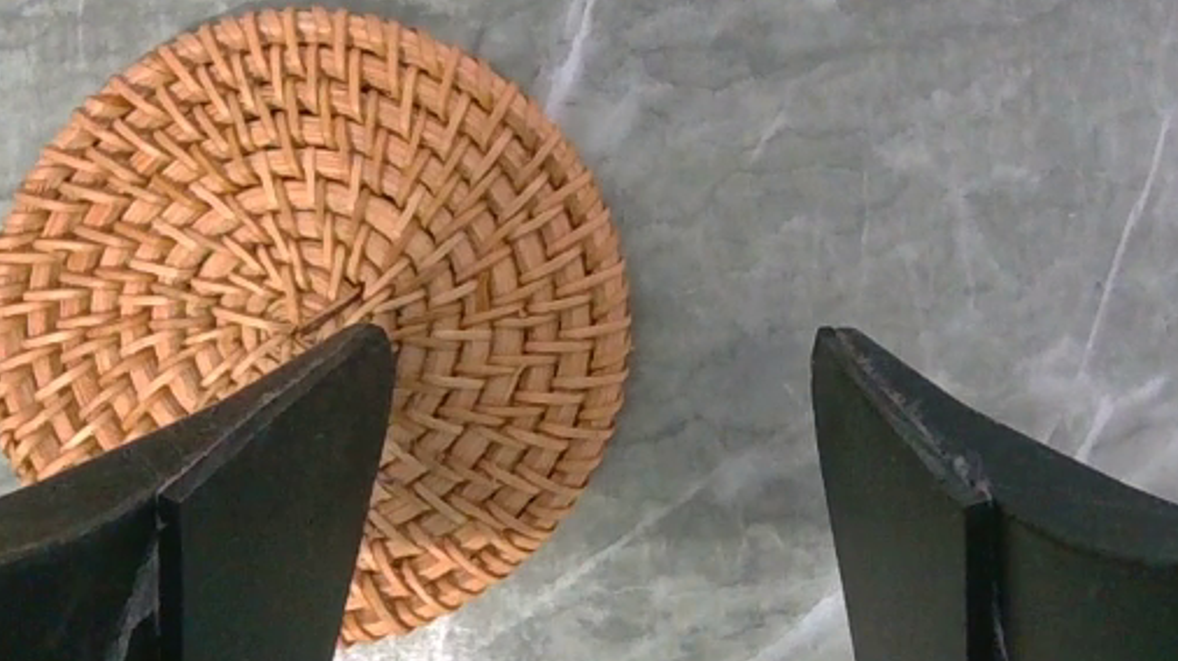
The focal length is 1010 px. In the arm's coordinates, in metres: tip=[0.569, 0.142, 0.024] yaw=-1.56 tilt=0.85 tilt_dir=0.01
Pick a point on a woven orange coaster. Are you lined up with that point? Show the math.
Woven orange coaster: pixel (299, 296)
Where the gripper would land if it went straight down: (603, 340)
Gap right in the picture ≈ -0.047 m
Gap up in the picture ≈ 0.007 m
Picture right, in the arm's axes = (cos(yaw), sin(yaw)) = (cos(-1.56), sin(-1.56)) = (0.011, -1.000)
Picture up, in the arm's axes = (-sin(yaw), cos(yaw)) = (1.000, 0.011)
Move = gap right × picture right + gap up × picture up = -0.047 × (0.011, -1.000) + 0.007 × (1.000, 0.011) = (0.006, 0.047) m
Target = tip + move = (0.569, 0.142) + (0.006, 0.047) = (0.575, 0.189) m
Distance to move = √(0.006² + 0.047²) = 0.047 m
Lined up (within 0.02 m)? 0.047 ≥ 0.02, so no
